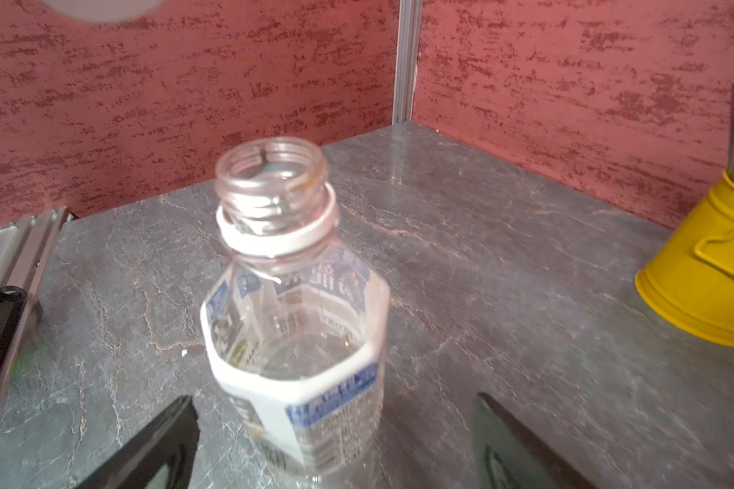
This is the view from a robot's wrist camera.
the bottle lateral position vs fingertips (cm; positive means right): -1
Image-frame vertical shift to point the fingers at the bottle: up
